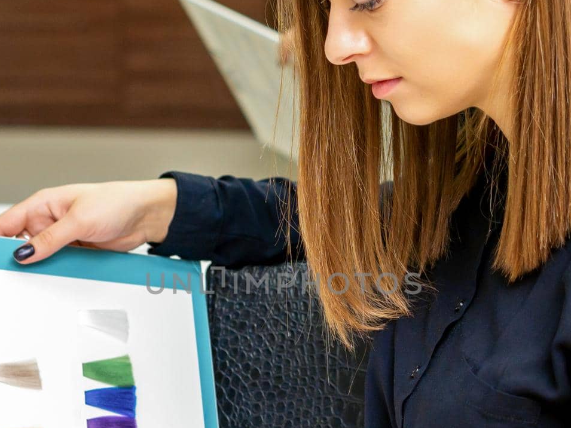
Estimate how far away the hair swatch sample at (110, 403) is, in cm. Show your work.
Endpoints: (84, 401), (135, 401)
Physical span ≈ 4.5 cm
Span in the image = 135 - 84 = 51 px
Focal length ≈ 2100 px
Depth = focal length · physical span / span in the image = 2100 · 4.5 / 51 = 185.3 cm
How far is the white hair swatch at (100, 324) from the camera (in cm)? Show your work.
Endpoints: (79, 311), (128, 332)
Physical span ≈ 4.8 cm
Span in the image = √((128 - 79)² + (332 - 311)²) = 53 px
Depth = focal length · physical span / span in the image = 2100 · 4.8 / 53 = 190.2 cm
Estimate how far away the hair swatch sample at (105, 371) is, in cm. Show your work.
Endpoints: (83, 375), (132, 368)
Physical span ≈ 4.4 cm
Span in the image = √((132 - 83)² + (375 - 368)²) = 49 px
Depth = focal length · physical span / span in the image = 2100 · 4.4 / 49 = 188.6 cm
